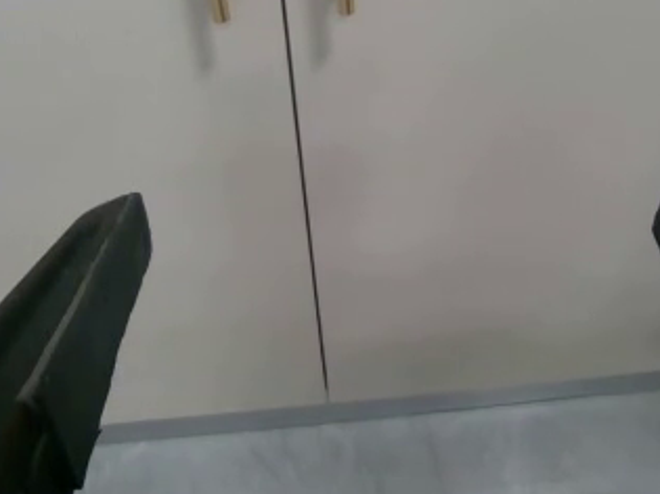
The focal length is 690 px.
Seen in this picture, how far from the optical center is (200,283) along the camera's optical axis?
2.031 feet

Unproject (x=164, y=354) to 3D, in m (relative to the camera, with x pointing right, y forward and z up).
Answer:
(-0.162, 0.677, -0.106)

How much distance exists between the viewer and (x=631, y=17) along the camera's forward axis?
19.15 inches

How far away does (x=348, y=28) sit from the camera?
47.7 cm

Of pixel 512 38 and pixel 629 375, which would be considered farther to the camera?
pixel 629 375

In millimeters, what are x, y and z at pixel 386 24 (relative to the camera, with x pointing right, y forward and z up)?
(39, 476, 156)

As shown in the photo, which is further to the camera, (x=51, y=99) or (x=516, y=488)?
(x=516, y=488)

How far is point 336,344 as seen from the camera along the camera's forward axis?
27.09 inches

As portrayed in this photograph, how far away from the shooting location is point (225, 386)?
71.7 centimetres

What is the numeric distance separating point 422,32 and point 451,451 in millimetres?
520

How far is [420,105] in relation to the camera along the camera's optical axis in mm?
520

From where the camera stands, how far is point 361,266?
624 millimetres

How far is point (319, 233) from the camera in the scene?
1.949 feet

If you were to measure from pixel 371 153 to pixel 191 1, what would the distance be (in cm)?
17.7

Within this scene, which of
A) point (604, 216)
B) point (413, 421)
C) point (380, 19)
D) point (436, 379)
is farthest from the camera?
point (413, 421)

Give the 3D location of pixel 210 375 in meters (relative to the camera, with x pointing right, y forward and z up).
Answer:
(-0.122, 0.703, -0.131)

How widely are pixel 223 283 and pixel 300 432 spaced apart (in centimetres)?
30.3

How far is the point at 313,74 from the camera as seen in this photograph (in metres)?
0.497

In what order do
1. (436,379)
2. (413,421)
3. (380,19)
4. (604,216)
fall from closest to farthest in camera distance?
1. (380,19)
2. (604,216)
3. (436,379)
4. (413,421)

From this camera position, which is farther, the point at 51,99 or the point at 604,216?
the point at 604,216

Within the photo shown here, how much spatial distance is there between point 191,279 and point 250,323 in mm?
77

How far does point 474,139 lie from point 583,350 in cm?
31.2

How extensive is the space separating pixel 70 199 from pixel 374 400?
437 mm
